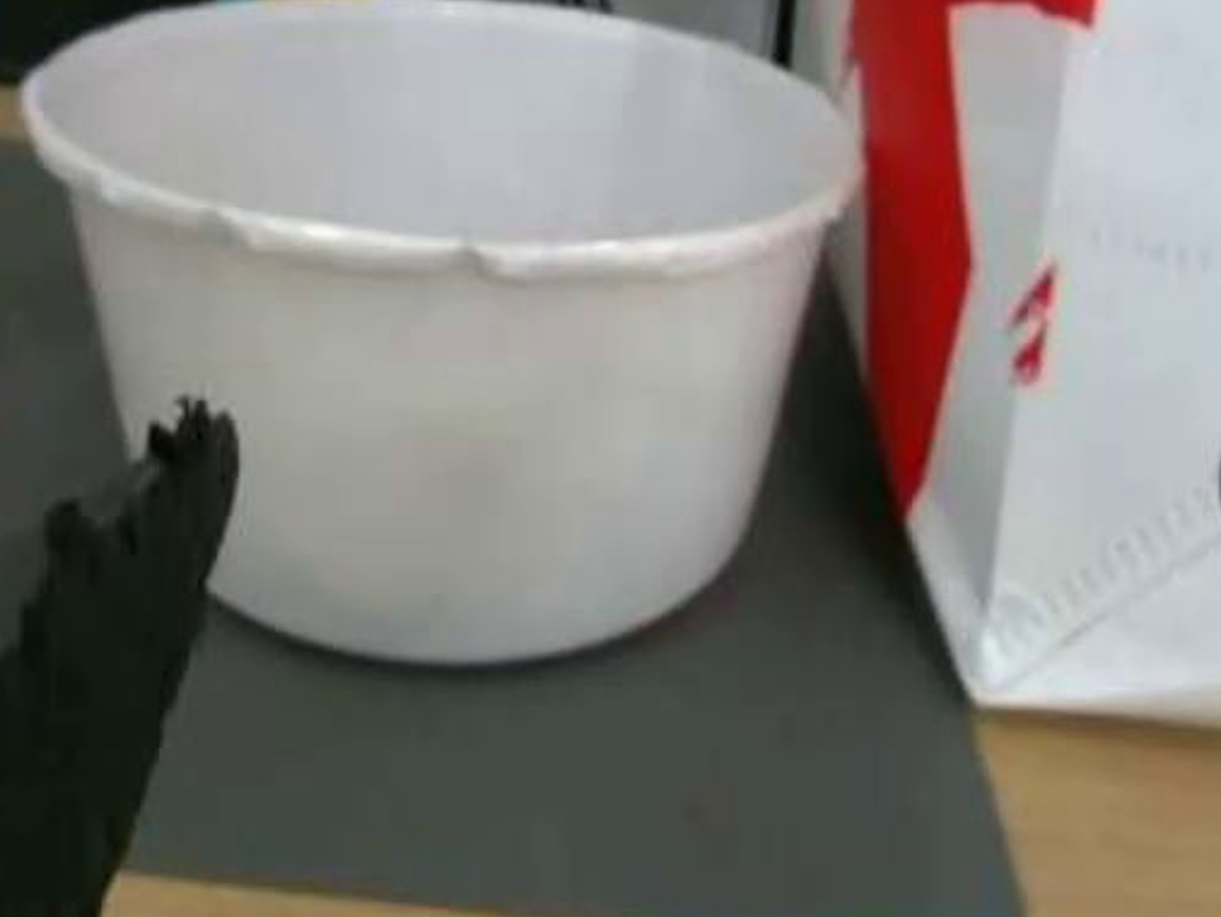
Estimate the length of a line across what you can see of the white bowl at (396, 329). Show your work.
Real size ≈ 17.8 cm
Edges: (97, 329), (802, 329)
Size in pixels = 802 − 97 = 705 px
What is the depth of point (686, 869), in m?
0.256
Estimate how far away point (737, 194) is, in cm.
39.0
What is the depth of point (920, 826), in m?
0.272
